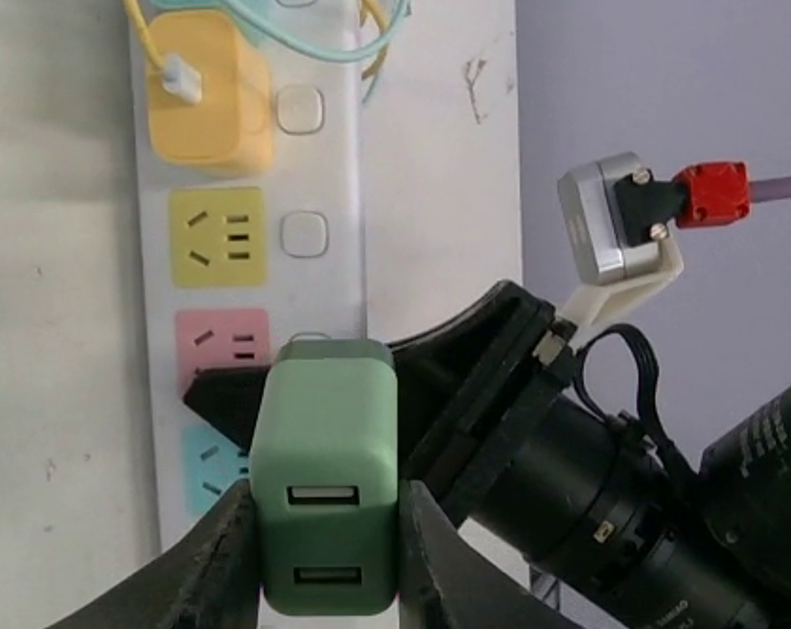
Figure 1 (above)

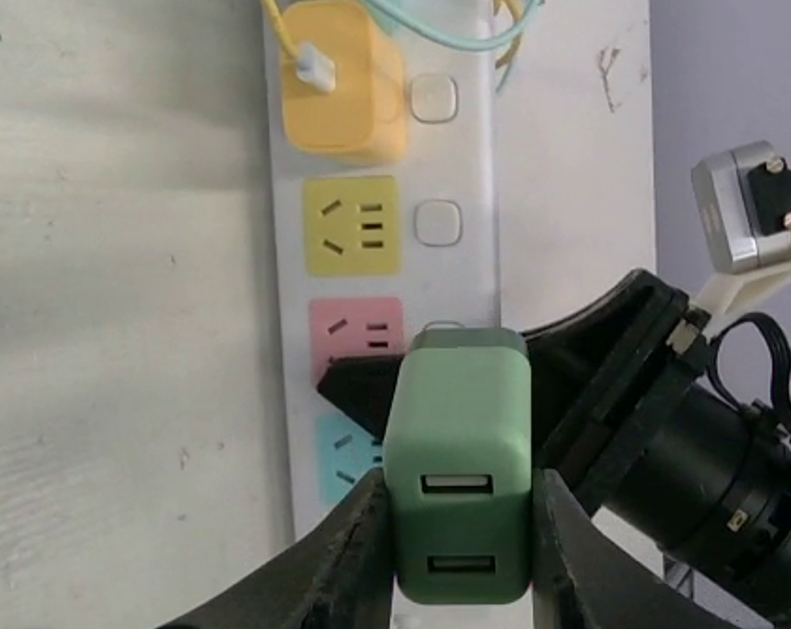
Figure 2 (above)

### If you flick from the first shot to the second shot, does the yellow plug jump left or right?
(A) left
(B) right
(B)

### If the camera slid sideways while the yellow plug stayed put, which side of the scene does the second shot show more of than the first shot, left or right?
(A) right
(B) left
(B)

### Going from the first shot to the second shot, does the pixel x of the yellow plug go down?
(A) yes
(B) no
(B)

